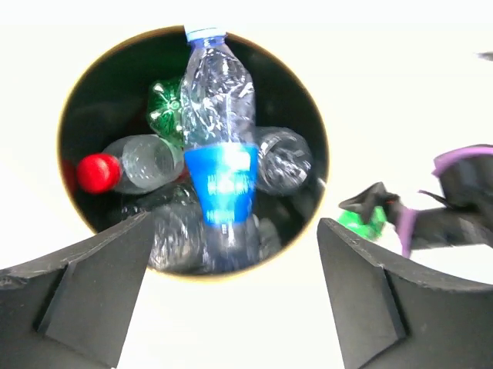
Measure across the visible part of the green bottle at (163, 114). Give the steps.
Actual size ≈ 5.7 cm
Edge pixels: (162, 80), (165, 138)
Apparent size = sqrt((165 - 162)^2 + (138 - 80)^2) = 58 px
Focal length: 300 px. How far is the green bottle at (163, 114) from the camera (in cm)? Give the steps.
Distance from the camera = focal length * actual size / apparent size = 300 * 5.7 / 58 = 29.5 cm
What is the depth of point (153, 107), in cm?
29.7
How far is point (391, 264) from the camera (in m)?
0.085
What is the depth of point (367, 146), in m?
0.593
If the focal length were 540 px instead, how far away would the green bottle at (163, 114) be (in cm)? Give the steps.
Distance from the camera = focal length * actual size / apparent size = 540 * 5.7 / 58 = 53.1 cm
